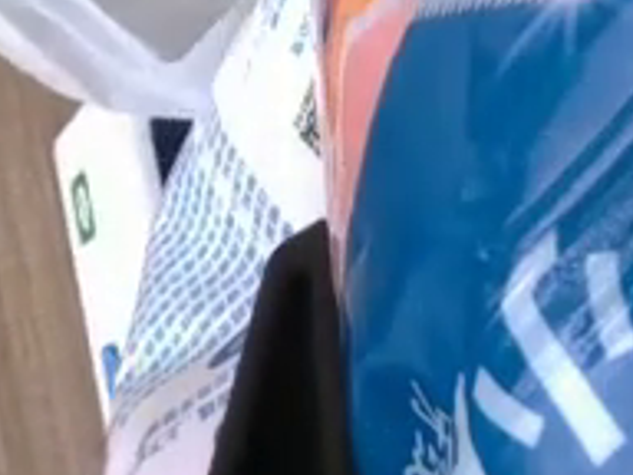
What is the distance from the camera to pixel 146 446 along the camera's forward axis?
0.397ft

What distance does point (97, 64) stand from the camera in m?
0.210

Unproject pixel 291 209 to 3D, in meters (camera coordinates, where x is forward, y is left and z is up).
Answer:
(0.119, 0.003, 0.003)

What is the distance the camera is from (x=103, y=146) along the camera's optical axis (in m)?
0.268

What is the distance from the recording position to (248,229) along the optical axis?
12.7 centimetres

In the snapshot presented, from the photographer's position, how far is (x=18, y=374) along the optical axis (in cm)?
29.1

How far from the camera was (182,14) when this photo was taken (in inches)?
8.28

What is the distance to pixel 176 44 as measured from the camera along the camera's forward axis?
8.12 inches

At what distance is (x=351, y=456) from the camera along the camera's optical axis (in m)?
0.082

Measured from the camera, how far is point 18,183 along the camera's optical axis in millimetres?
302
